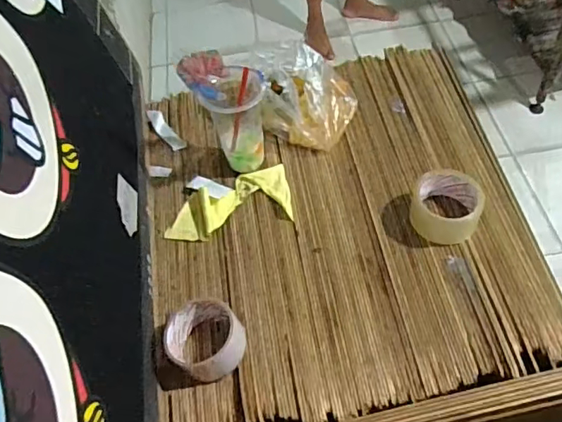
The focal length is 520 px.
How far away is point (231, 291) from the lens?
687 mm

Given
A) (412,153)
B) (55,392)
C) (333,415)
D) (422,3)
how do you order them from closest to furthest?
(55,392) < (333,415) < (412,153) < (422,3)

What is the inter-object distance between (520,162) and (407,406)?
1385mm

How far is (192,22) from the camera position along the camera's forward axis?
2420 millimetres

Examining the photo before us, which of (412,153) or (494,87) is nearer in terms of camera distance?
(412,153)

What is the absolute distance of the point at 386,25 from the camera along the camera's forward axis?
94.27 inches

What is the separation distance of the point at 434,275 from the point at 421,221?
8.0 centimetres

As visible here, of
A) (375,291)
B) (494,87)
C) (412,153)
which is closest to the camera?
(375,291)

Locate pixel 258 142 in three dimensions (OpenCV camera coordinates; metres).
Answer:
(-0.033, -0.100, 0.770)

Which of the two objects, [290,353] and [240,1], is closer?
[290,353]

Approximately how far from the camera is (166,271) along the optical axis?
0.712 m

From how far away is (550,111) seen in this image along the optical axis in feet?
6.285

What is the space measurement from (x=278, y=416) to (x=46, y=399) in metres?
0.264

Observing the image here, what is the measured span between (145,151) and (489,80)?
1579 millimetres

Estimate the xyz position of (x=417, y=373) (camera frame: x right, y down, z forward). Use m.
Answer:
(0.159, 0.190, 0.601)

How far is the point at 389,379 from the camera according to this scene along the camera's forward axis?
1.972 feet

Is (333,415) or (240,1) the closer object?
(333,415)

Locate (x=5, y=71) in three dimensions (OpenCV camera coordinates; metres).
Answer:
(-0.266, -0.135, 0.521)

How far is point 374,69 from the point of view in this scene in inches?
36.20

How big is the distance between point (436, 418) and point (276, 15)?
2.217 m

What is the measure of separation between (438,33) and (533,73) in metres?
0.547

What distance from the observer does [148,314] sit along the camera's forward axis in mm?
640

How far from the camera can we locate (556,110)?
1.907 meters
